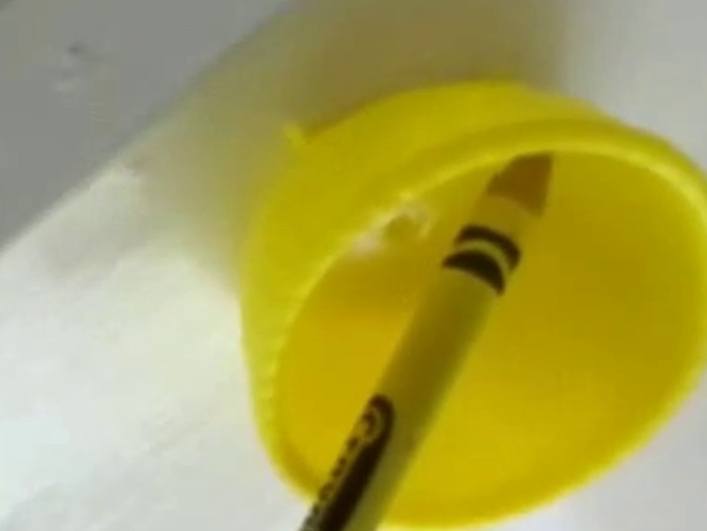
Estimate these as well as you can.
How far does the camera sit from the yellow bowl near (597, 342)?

Approx. 7 inches.

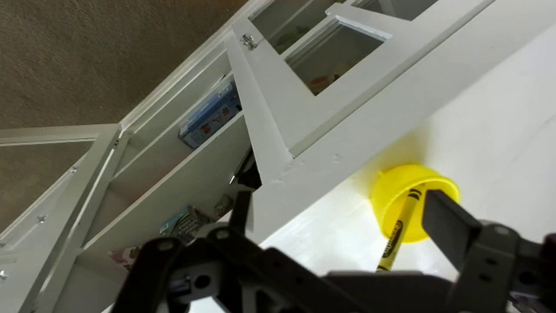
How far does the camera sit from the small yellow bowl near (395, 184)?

Approx. 8 inches.

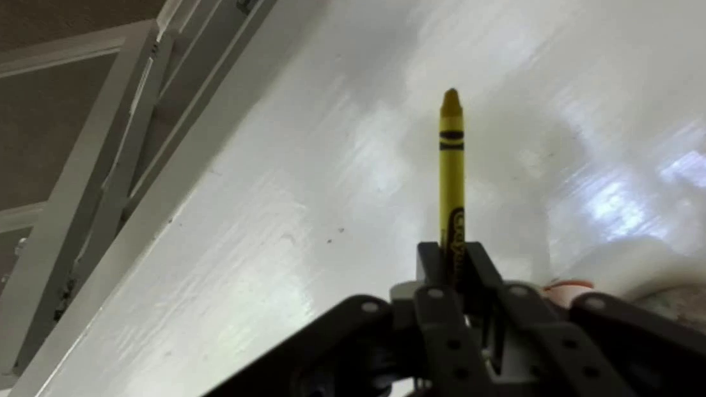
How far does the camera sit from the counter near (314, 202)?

Approx. 8 inches.

